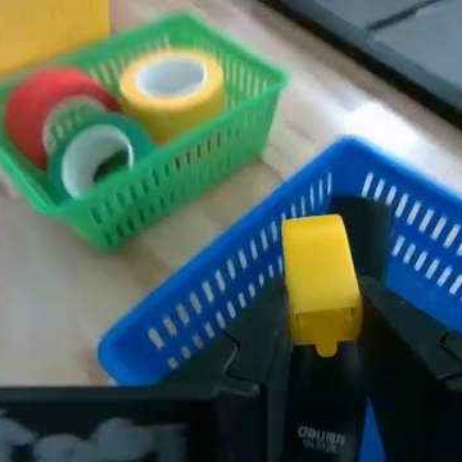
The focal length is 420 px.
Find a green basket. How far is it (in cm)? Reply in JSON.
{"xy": [136, 196], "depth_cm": 21.6}
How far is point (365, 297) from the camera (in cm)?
10.1
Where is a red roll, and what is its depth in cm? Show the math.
Position in the image: (59, 87)
Edge pixels: (11, 142), (93, 79)
Apparent size = √((93 − 11)² + (142 − 79)²) = 103 px
Real size ≈ 5.6 cm
Distance = focal length × real size / apparent size = 420 × 5.6 / 103 = 22.8 cm
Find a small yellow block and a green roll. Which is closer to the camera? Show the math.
Small yellow block: pixel (322, 281), depth ≈ 10.0 cm
Green roll: pixel (108, 136), depth ≈ 23.4 cm
Depths: 10.0 < 23.4
Answer: small yellow block
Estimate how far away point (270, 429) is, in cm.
6.5
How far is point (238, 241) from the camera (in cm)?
17.0
